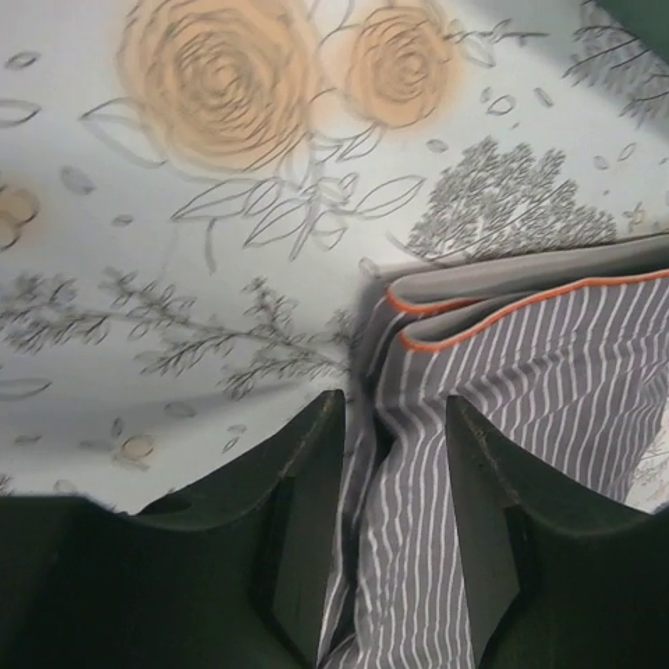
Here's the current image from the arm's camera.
claw tip to the striped cloth at 559,342 distance:
7 centimeters
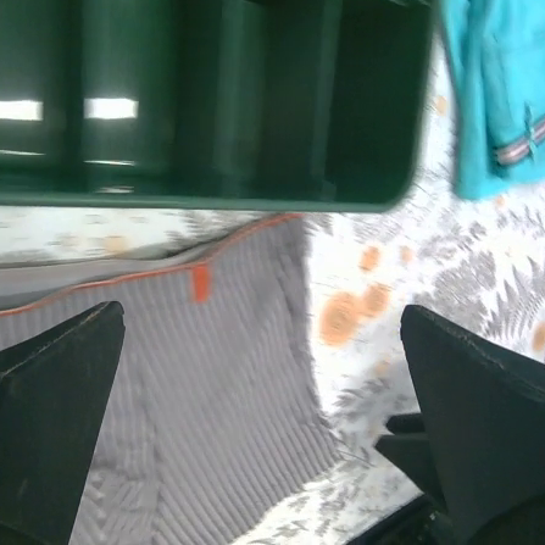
claw tip to the small orange tag at 200,273 distance:
16 centimeters
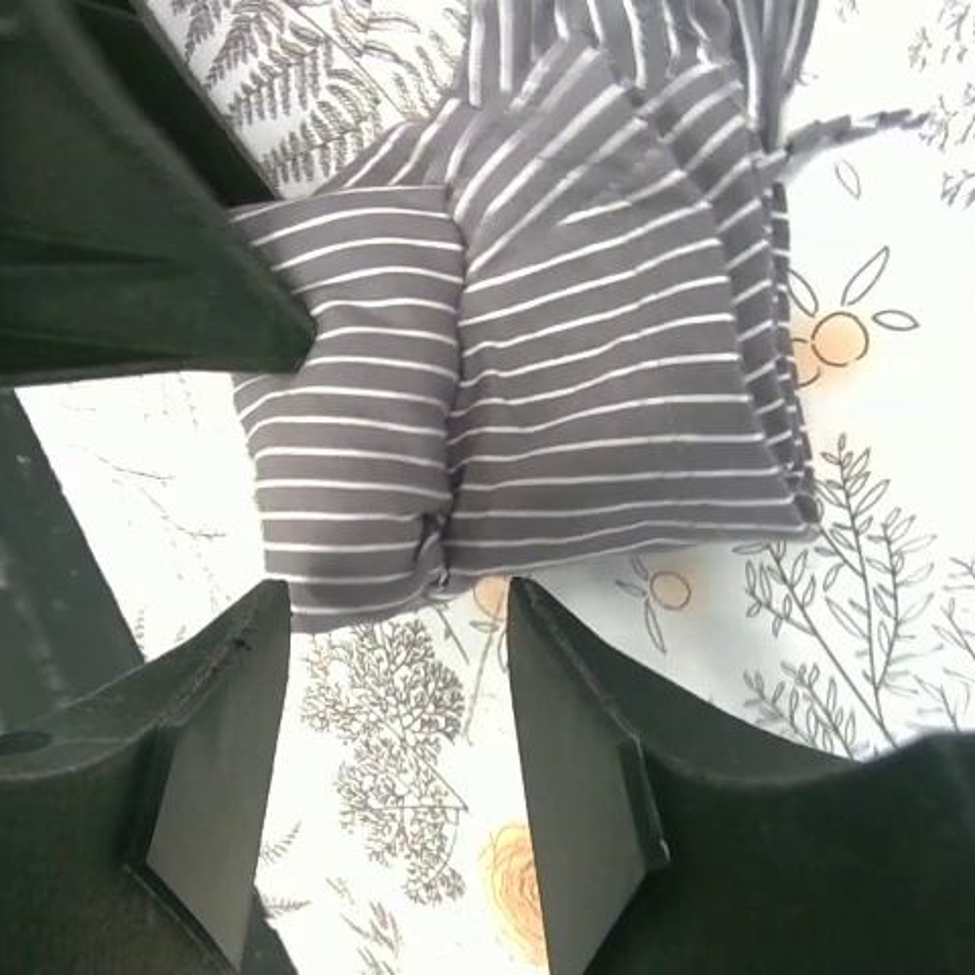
claw tip to the striped underwear at 547,376 distance:
5 centimeters
